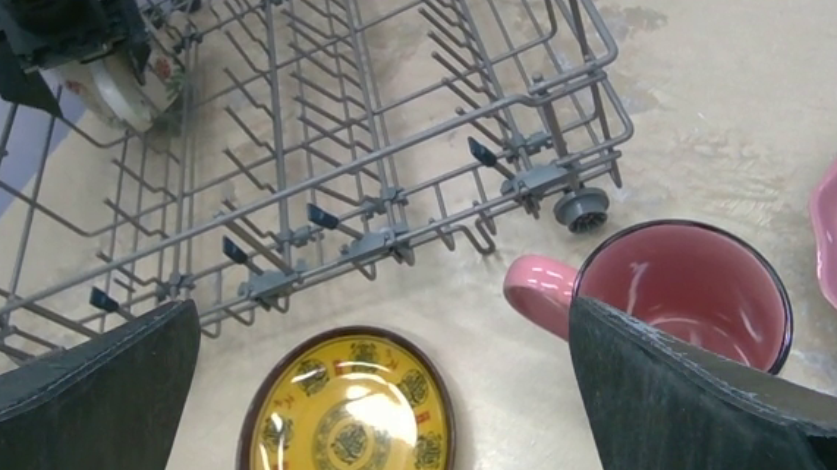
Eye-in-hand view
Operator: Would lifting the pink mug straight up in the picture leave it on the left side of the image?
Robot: no
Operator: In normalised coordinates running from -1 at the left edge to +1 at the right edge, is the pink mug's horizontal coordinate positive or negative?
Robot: positive
